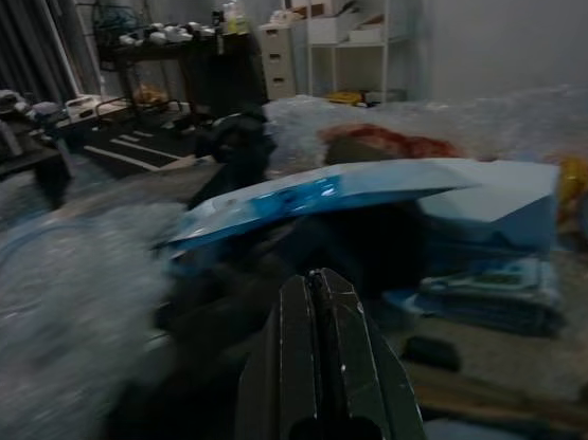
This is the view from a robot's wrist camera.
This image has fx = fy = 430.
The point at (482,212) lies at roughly 294 millimetres from the camera.
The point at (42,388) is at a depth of 195 millimetres.
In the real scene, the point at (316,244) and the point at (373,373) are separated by 183 millimetres, point to point.
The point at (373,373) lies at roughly 69 millimetres from the camera.
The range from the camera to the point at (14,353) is 210 millimetres.
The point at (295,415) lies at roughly 65 millimetres from the camera.
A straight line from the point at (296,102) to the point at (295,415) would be 528 millimetres long.
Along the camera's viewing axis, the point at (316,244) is 252 millimetres out.
